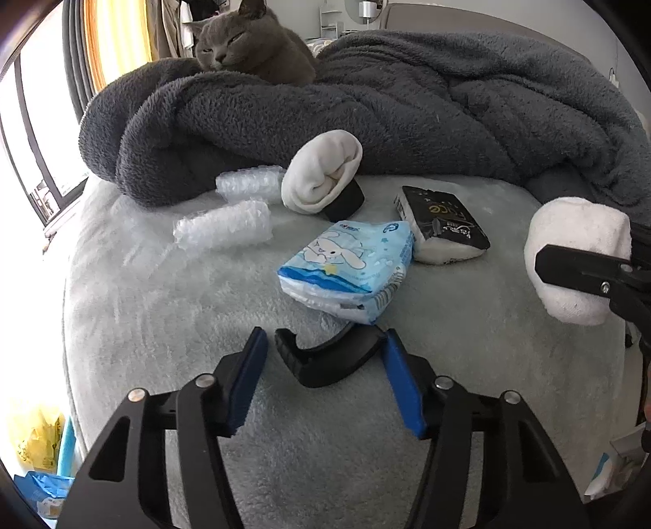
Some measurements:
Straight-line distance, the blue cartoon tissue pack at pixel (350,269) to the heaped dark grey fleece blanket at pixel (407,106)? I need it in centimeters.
20.9 cm
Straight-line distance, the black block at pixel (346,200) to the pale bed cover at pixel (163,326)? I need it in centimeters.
15.6 cm
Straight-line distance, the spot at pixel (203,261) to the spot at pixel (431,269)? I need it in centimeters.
15.0 cm
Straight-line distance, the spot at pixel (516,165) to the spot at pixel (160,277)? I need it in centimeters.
39.0 cm
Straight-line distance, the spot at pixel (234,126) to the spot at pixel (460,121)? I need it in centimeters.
23.7 cm
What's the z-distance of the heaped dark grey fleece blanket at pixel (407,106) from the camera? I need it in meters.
0.214 m
